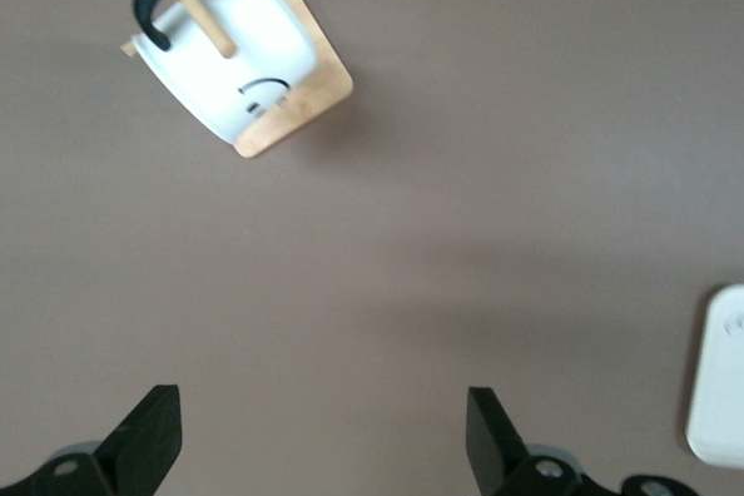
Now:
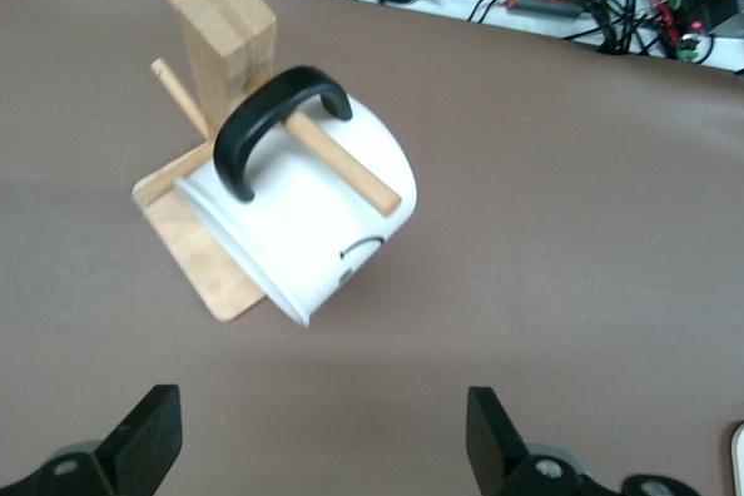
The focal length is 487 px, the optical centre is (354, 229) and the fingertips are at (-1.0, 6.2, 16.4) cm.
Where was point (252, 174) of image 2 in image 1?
[170, 28]
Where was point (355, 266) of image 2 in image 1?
[261, 101]
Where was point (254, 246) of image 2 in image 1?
[174, 82]
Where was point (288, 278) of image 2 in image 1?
[204, 111]
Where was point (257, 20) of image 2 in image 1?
out of view
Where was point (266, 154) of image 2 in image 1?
[179, 14]
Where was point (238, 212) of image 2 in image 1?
[162, 58]
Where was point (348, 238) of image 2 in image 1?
[242, 78]
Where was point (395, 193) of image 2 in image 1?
[229, 42]
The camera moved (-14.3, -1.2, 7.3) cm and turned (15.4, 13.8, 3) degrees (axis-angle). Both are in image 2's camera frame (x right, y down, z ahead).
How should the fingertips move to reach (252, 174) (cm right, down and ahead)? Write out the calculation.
Match in image 1: (170, 28)
Lens distortion: small
Without the rotation = (170, 28) rotated by (-15.4, -13.8, -3) degrees = (31, 167)
Shift in x = 31 - 252 = -221 px
Pixels from centre = 31 - 354 = -323 px
Depth = (focal length × move right - pixels from centre × move ahead) / shift = (487 × (-14.3) - (-323) × 7.3) / (-221) = (-6964.1 - (-2357.9)) / (-221) = -4606.2 / (-221) = 20.8 cm
Right of the camera = (x - centre x) × depth / focal length = (252 - 354) × 20.8 / 487 = -4.4 cm
Down from the camera = (y - centre y) × depth / focal length = (174 - 229) × 20.8 / 487 = -2.3 cm
Offset = (right, down, depth) - fingertips = (-4.4, -2.3, 20.8) - (-1.0, 6.2, 16.4) = (-3.4, -8.5, 4.4) cm
Is that point where the fingertips would close? no
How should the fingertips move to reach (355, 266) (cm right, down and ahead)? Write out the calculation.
Match in image 1: (261, 101)
Lens distortion: small
Without the rotation = (261, 101) rotated by (-15.4, -13.8, -3) degrees = (132, 239)
Shift in x = 132 - 355 = -223 px
Pixels from centre = 132 - 354 = -222 px
Depth = (focal length × move right - pixels from centre × move ahead) / shift = (487 × (-14.3) - (-222) × 7.3) / (-223) = (-6964.1 - (-1620.6)) / (-223) = -5343.5 / (-223) = 24.0 cm
Right of the camera = (x - centre x) × depth / focal length = (355 - 354) × 24.0 / 487 = 0.0 cm
Down from the camera = (y - centre y) × depth / focal length = (266 - 229) × 24.0 / 487 = 1.8 cm
Offset = (right, down, depth) - fingertips = (0.0, 1.8, 24.0) - (-1.0, 6.2, 16.4) = (1.0, -4.4, 7.6) cm
Is that point where the fingertips would close? no
